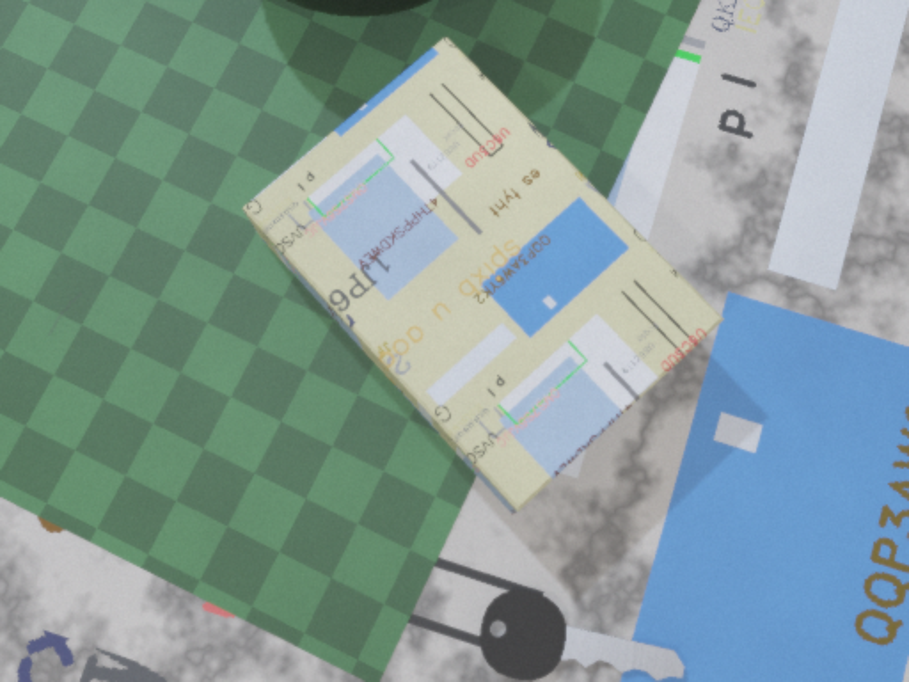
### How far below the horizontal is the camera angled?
79 degrees

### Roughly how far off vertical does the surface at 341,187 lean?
90 degrees

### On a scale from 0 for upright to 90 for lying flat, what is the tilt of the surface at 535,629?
90 degrees

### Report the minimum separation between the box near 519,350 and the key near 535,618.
0.018 m

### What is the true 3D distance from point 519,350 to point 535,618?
0.067 m

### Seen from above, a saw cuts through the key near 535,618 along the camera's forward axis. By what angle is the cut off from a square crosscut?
13 degrees

